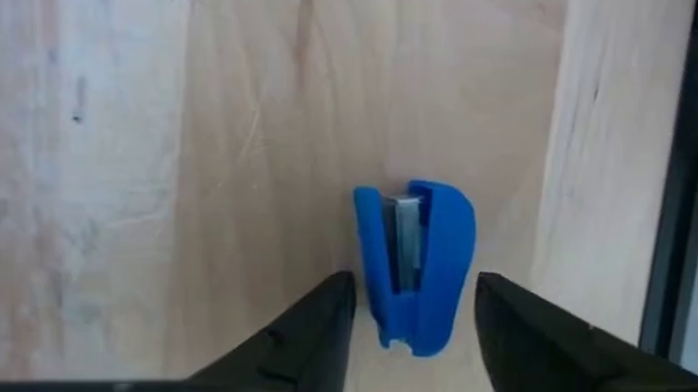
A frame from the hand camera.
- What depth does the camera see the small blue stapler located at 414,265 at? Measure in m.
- 0.079m
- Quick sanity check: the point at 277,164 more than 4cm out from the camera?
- yes
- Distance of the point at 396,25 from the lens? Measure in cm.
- 10.0cm
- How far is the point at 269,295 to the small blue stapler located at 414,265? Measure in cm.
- 3.6cm
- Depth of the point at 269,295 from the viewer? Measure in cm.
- 9.8cm
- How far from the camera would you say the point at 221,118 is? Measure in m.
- 0.093m
